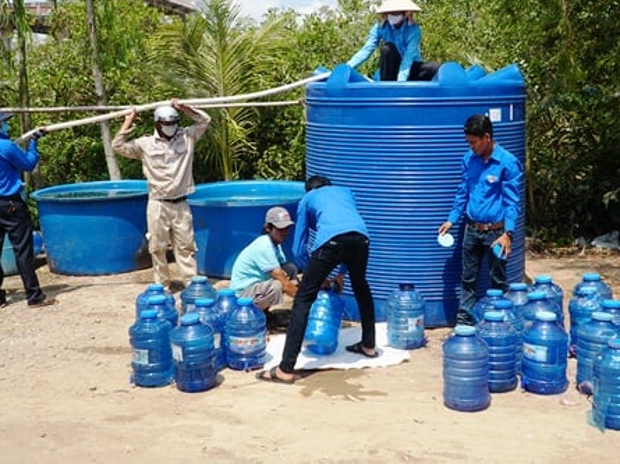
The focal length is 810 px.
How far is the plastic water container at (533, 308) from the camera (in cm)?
587.1
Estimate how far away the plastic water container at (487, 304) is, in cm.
602.7
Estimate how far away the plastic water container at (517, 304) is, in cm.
611.7
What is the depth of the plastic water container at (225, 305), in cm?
609.4
